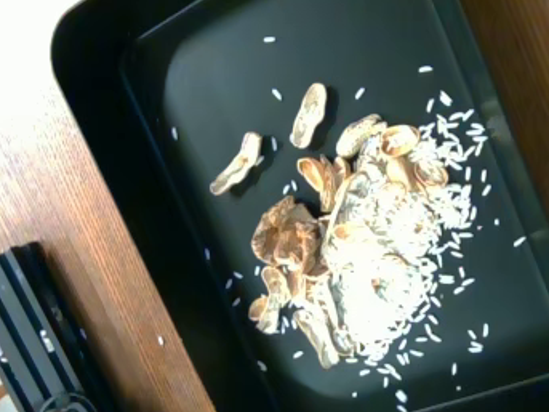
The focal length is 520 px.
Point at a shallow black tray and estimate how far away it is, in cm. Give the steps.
Pixel: (164, 63)
Opposite edges: (154, 278), (509, 136)
Size in the image = √((509 - 154)² + (278 - 136)²) = 382 px
Physical size ≈ 18.8 cm
Depth = focal length × physical size / size in the image = 520 × 18.8 / 382 = 25.6 cm
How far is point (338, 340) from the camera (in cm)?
28.6
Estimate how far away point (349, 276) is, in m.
0.27
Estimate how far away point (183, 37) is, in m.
0.27
